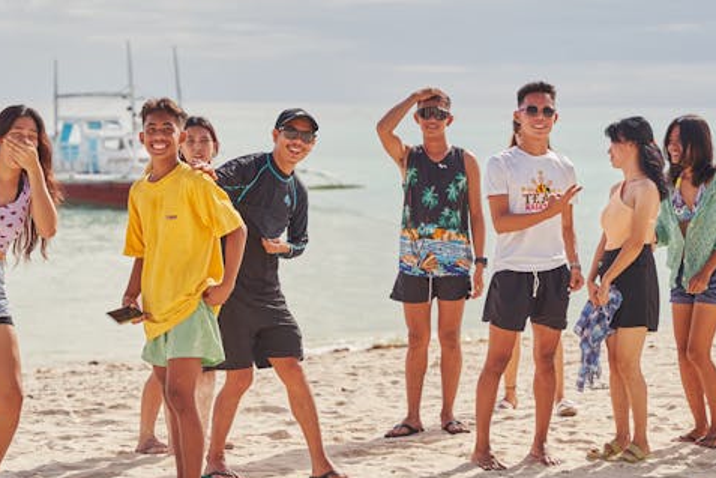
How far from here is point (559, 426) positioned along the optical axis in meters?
7.22

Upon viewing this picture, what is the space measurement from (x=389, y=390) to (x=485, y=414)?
2.94 metres

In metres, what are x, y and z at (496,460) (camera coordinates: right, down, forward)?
(0.78, 1.25, 6.10)

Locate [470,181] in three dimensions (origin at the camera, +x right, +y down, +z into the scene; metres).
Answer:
(0.70, -0.36, 6.70)

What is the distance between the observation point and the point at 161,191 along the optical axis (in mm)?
4938

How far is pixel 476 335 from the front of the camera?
548 inches

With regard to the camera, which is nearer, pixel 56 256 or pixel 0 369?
pixel 0 369

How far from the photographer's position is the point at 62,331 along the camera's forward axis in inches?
635

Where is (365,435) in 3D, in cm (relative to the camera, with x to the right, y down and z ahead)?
(5, 130, 718)

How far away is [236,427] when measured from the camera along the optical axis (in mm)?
7438

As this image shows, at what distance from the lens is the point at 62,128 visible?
162 feet

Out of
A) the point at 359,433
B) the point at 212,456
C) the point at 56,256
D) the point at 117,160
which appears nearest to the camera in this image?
the point at 212,456

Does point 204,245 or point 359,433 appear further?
point 359,433

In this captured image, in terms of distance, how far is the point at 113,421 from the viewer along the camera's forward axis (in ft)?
25.3

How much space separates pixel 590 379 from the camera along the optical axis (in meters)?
6.22

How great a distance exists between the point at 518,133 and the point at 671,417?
2.55 meters

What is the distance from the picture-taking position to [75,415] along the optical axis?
7.91 m

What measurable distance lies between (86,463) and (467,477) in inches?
87.3

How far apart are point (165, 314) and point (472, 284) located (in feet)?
8.03

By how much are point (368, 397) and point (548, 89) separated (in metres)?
3.41

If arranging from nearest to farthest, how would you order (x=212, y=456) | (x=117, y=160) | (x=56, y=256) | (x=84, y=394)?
(x=212, y=456), (x=84, y=394), (x=56, y=256), (x=117, y=160)

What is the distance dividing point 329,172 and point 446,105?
2756 inches

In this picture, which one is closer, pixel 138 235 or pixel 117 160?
pixel 138 235
